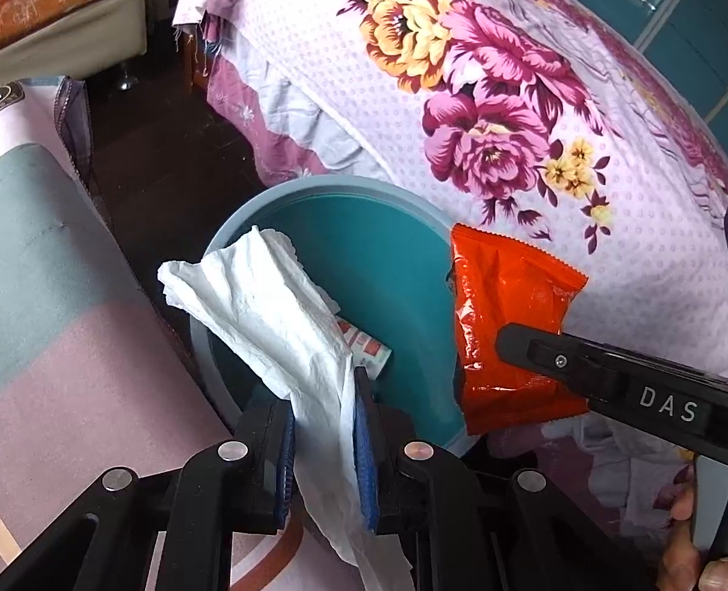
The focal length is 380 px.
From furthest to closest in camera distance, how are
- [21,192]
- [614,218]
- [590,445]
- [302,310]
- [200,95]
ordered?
[200,95]
[590,445]
[614,218]
[21,192]
[302,310]

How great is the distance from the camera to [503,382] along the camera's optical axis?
16.5cm

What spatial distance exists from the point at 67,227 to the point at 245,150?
0.76m

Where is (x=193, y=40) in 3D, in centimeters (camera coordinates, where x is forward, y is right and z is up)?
(53.0, -30.8, 48.5)

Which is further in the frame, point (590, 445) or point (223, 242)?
point (590, 445)

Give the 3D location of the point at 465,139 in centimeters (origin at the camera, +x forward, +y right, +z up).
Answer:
(32.4, 10.0, 14.6)

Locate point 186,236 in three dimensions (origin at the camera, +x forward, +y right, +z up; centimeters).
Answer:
(71.6, -37.0, 12.4)

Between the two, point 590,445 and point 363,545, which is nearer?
point 363,545

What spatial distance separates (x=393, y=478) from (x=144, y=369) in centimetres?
12.9

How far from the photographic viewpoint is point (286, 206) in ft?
0.93

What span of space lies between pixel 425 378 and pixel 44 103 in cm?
49.0

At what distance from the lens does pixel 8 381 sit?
0.11 m

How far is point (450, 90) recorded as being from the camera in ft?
1.00

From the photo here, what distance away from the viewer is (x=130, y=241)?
673mm

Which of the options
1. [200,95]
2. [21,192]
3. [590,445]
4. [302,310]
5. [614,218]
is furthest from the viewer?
[200,95]

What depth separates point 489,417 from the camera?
169mm

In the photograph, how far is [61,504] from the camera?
0.10 m

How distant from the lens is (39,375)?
0.12 metres

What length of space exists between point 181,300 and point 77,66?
0.98m

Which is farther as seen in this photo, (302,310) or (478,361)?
(478,361)

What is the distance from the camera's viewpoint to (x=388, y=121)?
1.202ft

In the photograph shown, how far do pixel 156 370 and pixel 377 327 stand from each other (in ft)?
1.03

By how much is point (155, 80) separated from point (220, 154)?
42.6 cm
